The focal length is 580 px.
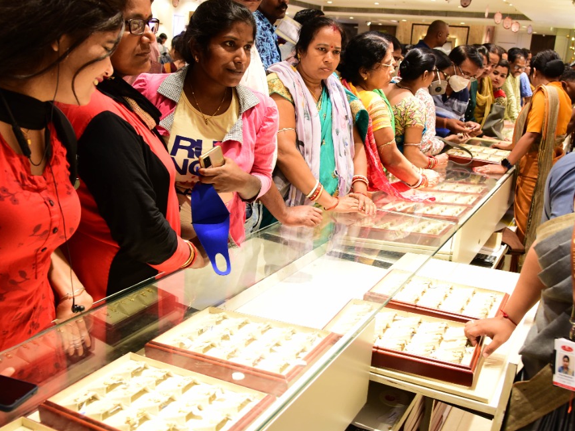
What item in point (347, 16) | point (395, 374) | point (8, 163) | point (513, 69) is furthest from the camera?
point (347, 16)

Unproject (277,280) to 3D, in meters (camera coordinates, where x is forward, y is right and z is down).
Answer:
(1.87, -0.03, 0.21)

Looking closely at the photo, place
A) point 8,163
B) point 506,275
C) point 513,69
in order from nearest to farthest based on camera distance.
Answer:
point 8,163 → point 506,275 → point 513,69

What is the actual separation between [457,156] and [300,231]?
9.84 ft

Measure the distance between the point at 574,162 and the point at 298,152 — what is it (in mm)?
1321

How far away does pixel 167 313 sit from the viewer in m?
1.52

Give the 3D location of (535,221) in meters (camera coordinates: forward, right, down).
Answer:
(5.14, 2.19, 0.06)

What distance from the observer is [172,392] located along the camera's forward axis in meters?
1.23

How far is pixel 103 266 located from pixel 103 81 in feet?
1.79

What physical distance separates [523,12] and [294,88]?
19.1 meters

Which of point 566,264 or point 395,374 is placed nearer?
point 566,264

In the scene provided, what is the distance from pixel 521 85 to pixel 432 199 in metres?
6.55

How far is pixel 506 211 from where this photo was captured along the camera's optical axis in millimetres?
5891

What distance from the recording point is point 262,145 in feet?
7.38

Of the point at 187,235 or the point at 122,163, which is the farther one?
the point at 187,235

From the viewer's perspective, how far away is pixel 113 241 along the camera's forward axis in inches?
65.9

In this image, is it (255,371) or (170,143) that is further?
(170,143)

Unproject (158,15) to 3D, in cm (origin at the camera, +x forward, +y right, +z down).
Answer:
(1809, -405, -629)

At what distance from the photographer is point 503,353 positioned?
212 centimetres

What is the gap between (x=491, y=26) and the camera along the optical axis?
24.1 meters

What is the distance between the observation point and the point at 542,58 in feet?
17.8

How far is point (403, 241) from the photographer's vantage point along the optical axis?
2.16m

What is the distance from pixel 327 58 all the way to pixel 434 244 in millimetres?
1039
